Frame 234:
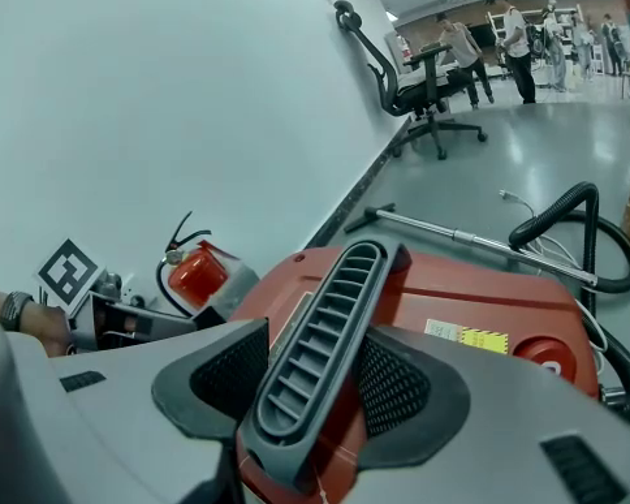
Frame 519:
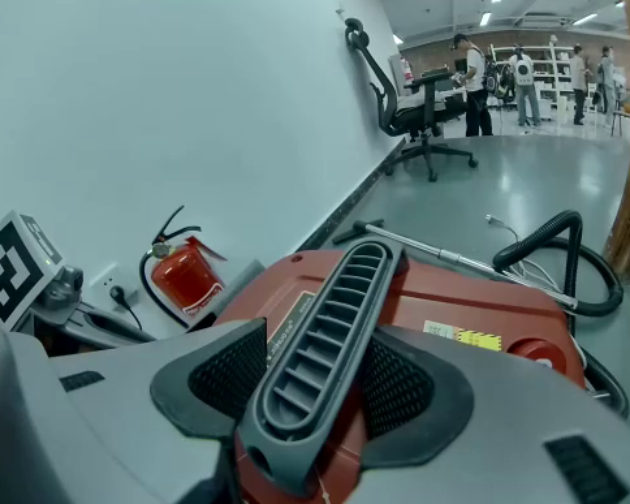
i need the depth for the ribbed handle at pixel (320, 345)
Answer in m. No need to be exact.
0.09 metres

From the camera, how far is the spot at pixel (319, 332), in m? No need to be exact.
0.10 metres

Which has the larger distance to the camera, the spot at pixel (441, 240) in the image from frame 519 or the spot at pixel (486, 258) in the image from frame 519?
The spot at pixel (441, 240) in the image from frame 519

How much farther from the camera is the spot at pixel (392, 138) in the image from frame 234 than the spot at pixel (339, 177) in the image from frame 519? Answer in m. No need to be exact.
0.40 metres

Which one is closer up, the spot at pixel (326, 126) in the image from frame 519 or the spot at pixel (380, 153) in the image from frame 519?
The spot at pixel (326, 126) in the image from frame 519

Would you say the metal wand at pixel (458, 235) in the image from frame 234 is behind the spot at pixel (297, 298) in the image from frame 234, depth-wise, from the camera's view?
Yes

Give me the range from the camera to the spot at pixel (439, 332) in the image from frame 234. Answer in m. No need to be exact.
0.11 metres

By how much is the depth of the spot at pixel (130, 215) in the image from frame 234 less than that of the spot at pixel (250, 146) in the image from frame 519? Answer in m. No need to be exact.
0.21 metres

